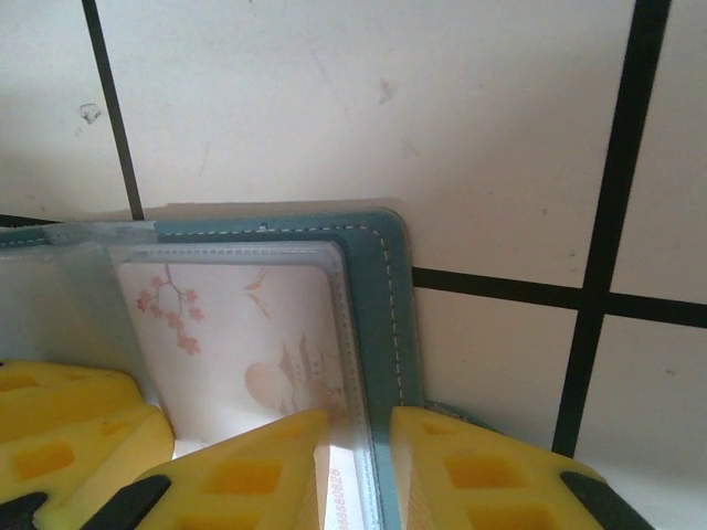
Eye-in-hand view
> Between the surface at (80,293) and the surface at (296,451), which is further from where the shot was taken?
the surface at (80,293)
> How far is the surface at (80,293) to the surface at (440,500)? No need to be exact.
around 103 mm
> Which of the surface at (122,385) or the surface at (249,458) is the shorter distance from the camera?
the surface at (249,458)
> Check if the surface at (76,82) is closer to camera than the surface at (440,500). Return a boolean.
false
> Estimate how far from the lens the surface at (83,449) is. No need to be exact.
around 92 mm
